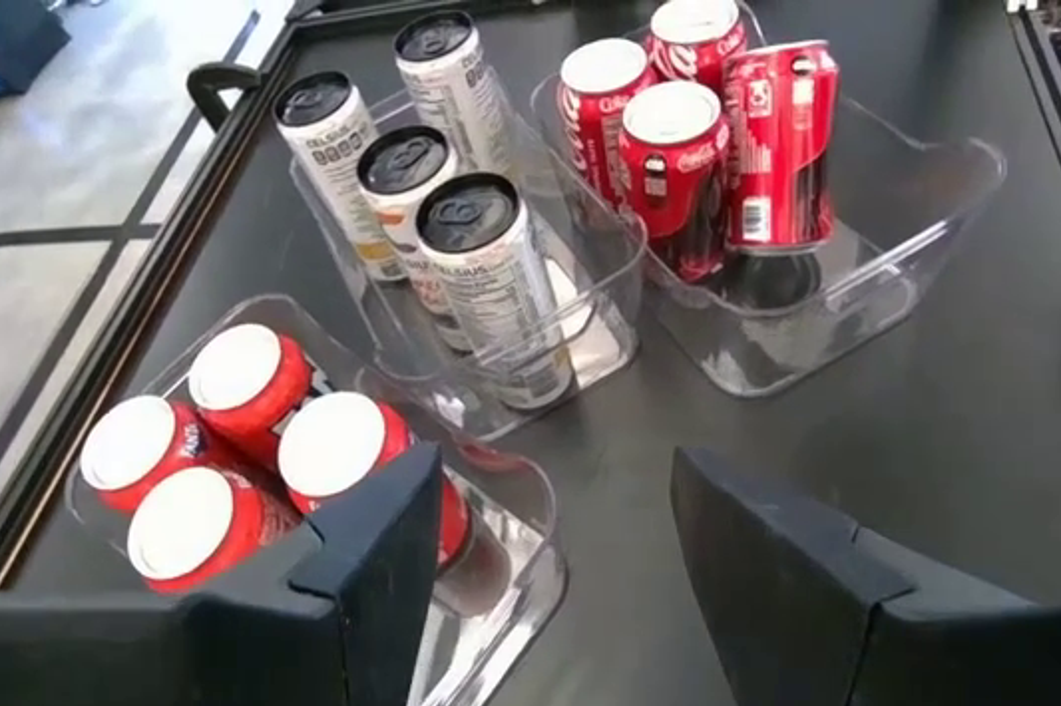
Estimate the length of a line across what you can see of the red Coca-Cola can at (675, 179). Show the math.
Real size ≈ 5.5 cm
Endpoints: (631, 179), (726, 181)
Size in the image = √((726 − 631)² + (181 − 179)²) = 95 px
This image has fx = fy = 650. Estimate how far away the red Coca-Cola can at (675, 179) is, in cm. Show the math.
Depth = focal length × real size / size in the image = 650 × 5.5 / 95 = 37.6 cm
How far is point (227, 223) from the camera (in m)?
0.636
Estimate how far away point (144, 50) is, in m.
2.956
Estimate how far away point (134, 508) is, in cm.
33.3
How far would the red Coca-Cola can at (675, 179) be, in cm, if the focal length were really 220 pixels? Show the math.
Depth = focal length × real size / size in the image = 220 × 5.5 / 95 = 12.7 cm
